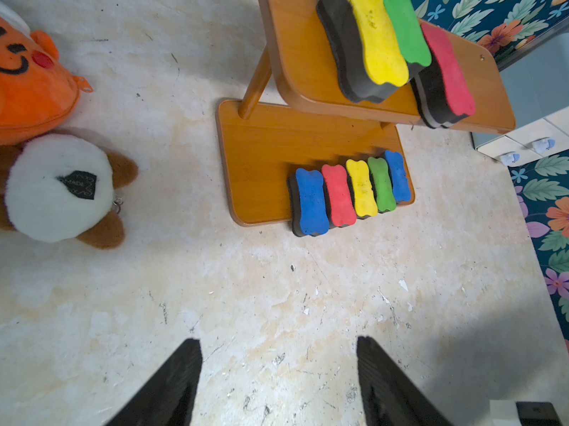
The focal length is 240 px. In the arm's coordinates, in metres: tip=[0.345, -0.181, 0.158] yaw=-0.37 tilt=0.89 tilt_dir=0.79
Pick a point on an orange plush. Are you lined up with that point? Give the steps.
Orange plush: pixel (15, 92)
Going straight down, the gripper lands at: (214, 322)
Error right in the picture ≈ -0.147 m
Error up in the picture ≈ 0.136 m
Picture right, in the arm's axes = (cos(yaw), sin(yaw)) = (cos(-0.37), sin(-0.37)) = (0.932, -0.362)
Picture up, in the arm's axes = (-sin(yaw), cos(yaw)) = (0.362, 0.932)
Move = error right × picture right + error up × picture up = -0.147 × (0.932, -0.362) + 0.136 × (0.362, 0.932) = (-0.088, 0.180) m
New position = tip + move = (0.345, -0.181) + (-0.088, 0.180) = (0.257, -0.001) m
Distance to move = √((-0.088)² + 0.180²) = 0.200 m
Lined up (within 0.02 m)? 0.200 ≥ 0.02, so no
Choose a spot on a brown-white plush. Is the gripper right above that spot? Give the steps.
Brown-white plush: pixel (49, 181)
Going straight down, the gripper lands at: (214, 322)
Error right in the picture ≈ -0.125 m
Error up in the picture ≈ 0.090 m
Picture right, in the arm's axes = (cos(yaw), sin(yaw)) = (cos(-0.37), sin(-0.37)) = (0.932, -0.362)
Picture up, in the arm's axes = (-sin(yaw), cos(yaw)) = (0.362, 0.932)
Move = error right × picture right + error up × picture up = -0.125 × (0.932, -0.362) + 0.090 × (0.362, 0.932) = (-0.084, 0.129) m
New position = tip + move = (0.345, -0.181) + (-0.084, 0.129) = (0.261, -0.052) m
Distance to move = √((-0.084)² + 0.129²) = 0.154 m
Lined up (within 0.02 m)? 0.154 ≥ 0.02, so no
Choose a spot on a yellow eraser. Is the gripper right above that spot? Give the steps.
Yellow eraser: pixel (357, 167)
Going straight down, the gripper lands at: (214, 322)
Error right in the picture ≈ 0.158 m
Error up in the picture ≈ 0.168 m
Picture right, in the arm's axes = (cos(yaw), sin(yaw)) = (cos(-0.37), sin(-0.37)) = (0.932, -0.362)
Picture up, in the arm's axes = (-sin(yaw), cos(yaw)) = (0.362, 0.932)
Move = error right × picture right + error up × picture up = 0.158 × (0.932, -0.362) + 0.168 × (0.362, 0.932) = (0.208, 0.099) m
New position = tip + move = (0.345, -0.181) + (0.208, 0.099) = (0.553, -0.082) m
Distance to move = √(0.208² + 0.099²) = 0.230 m
Lined up (within 0.02 m)? 0.230 ≥ 0.02, so no
